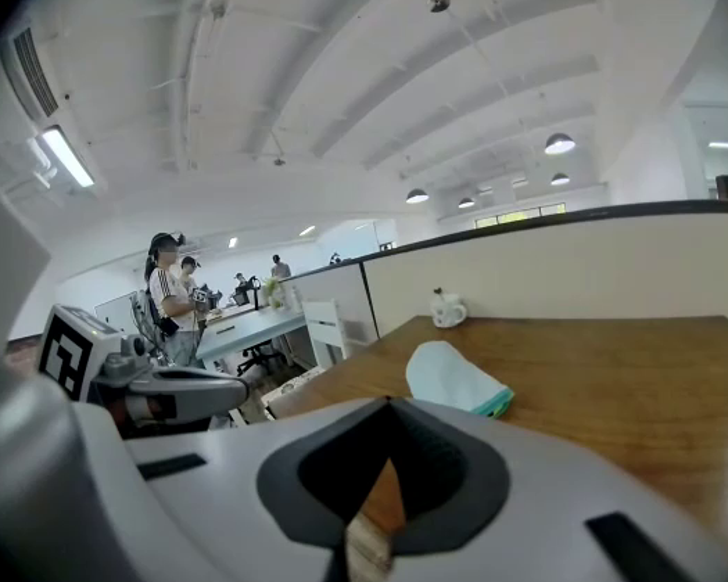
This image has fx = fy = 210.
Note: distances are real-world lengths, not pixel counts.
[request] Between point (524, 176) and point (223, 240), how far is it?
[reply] Approx. 726.6 centimeters
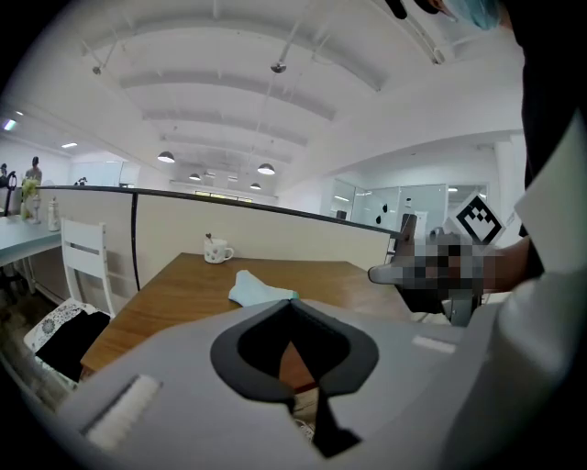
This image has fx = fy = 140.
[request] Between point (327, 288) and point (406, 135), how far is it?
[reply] Approx. 238.3 centimeters
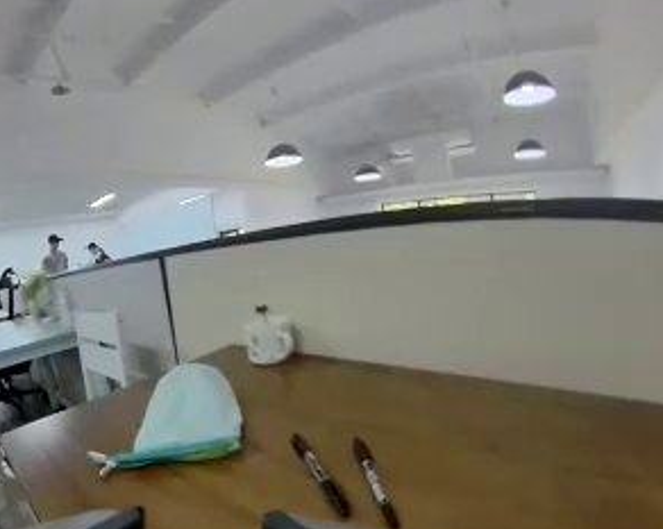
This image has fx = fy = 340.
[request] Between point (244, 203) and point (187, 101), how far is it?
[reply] Approx. 178.6 centimeters
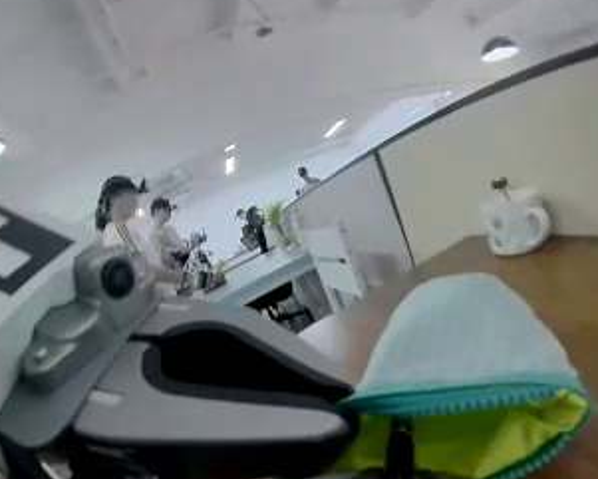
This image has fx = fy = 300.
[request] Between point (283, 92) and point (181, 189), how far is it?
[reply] Approx. 217.4 centimeters
